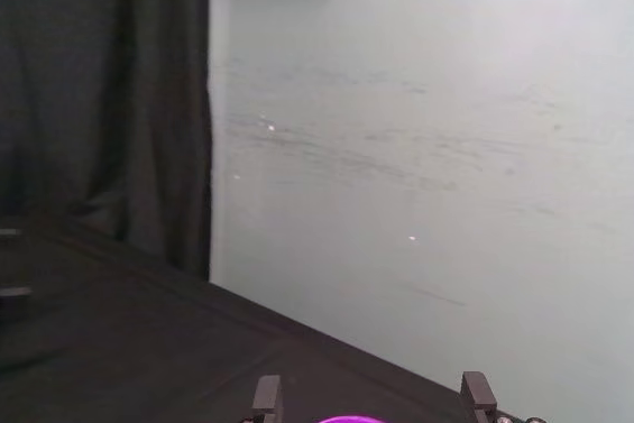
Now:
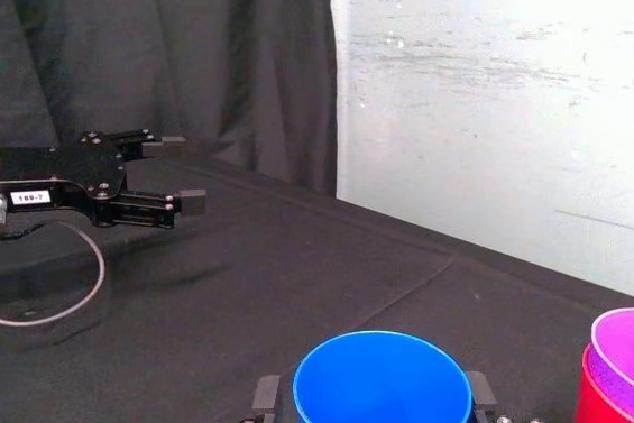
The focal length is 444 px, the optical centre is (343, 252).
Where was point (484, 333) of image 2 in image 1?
[289, 417]
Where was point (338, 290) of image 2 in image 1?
[167, 375]
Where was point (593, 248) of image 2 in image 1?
[429, 319]
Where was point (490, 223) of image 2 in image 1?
[348, 293]
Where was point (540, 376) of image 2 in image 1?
out of view
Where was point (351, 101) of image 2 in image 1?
[227, 173]
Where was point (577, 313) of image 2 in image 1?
[374, 394]
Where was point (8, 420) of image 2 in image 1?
out of view
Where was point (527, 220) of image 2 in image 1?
[378, 292]
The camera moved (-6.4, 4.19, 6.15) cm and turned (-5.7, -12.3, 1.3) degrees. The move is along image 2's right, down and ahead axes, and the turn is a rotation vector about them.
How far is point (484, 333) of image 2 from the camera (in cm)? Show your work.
Match in image 1: (289, 417)
Lens distortion: small
Corrected for the turn = (289, 417) rotated by (5.7, 12.3, -1.3) degrees = (388, 368)
Disparity in x = 388 - 484 = -96 px
Pixels from centre = 388 - 343 = 45 px
Depth = (focal length * move right - pixels from centre * move ahead) / disparity = (444 * (-6.4) - 45 * 6.15) / (-96) = (-2841.6 - 276.75) / (-96) = -3118.35 / (-96) = 32.5 cm
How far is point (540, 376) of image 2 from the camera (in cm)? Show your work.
Match in image 1: out of view, so can't triangulate
Estimated depth: about 28.1 cm
